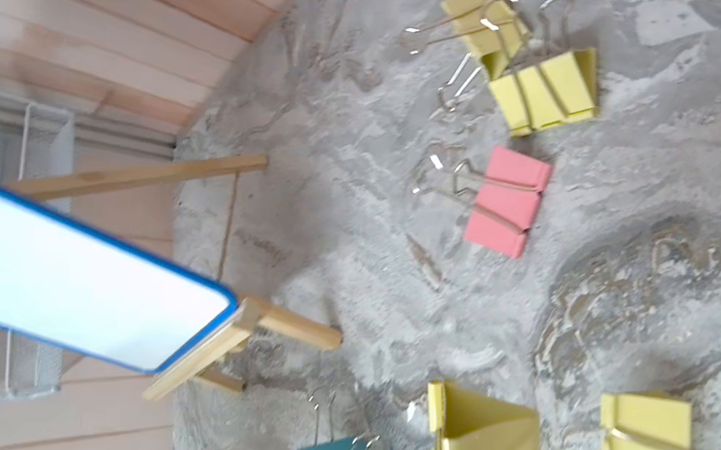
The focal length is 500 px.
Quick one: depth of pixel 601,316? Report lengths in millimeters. It's 222mm away.
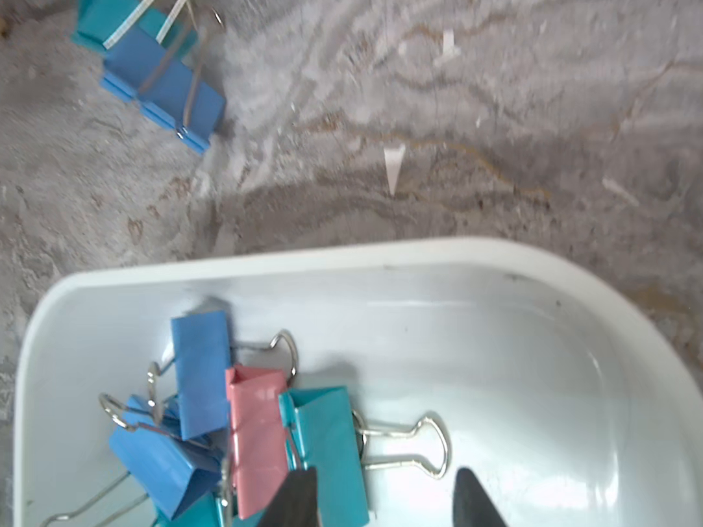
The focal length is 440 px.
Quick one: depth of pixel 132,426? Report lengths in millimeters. It's 210mm away.
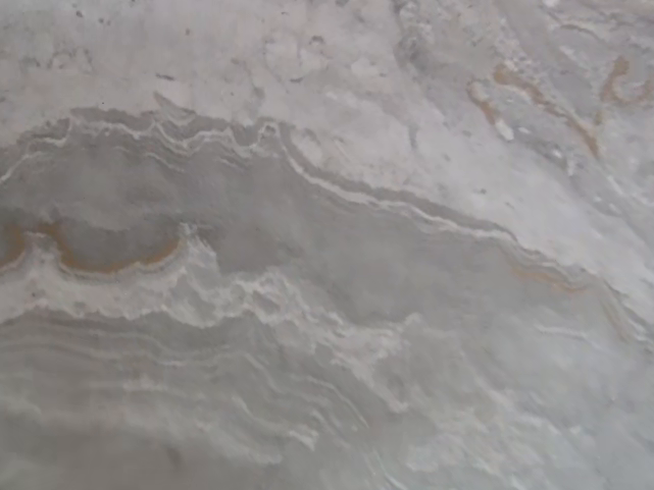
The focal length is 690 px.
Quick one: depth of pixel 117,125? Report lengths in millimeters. It's 155mm away.
